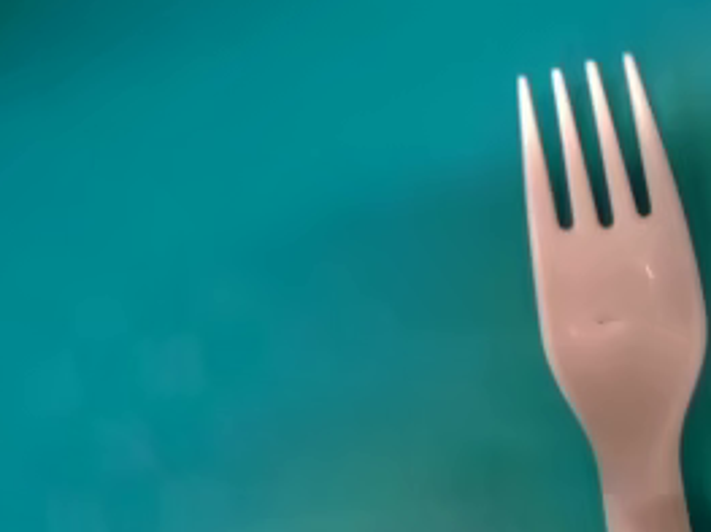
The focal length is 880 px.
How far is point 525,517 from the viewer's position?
141 millimetres

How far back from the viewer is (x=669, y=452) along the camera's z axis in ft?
0.413

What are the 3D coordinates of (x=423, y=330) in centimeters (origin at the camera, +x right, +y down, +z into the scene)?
(1.2, 1.1, 14.8)

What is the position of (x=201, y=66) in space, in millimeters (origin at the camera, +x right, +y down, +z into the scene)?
(-26, -35, 163)

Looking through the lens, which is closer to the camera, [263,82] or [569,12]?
[569,12]

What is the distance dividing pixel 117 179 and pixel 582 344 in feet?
0.295

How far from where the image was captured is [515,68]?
141 mm

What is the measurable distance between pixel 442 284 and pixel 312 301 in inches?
0.93

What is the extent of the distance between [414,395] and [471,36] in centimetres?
6.0

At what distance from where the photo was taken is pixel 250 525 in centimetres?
16.1

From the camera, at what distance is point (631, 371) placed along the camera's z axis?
0.127 meters

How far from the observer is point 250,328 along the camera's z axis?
0.160 m

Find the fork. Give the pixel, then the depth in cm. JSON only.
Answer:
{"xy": [615, 317], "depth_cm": 12.8}

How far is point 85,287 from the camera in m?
0.173

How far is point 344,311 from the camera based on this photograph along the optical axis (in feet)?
0.503

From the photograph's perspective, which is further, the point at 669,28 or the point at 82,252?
the point at 82,252

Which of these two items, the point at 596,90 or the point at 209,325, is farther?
the point at 209,325

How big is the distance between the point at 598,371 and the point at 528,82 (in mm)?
48
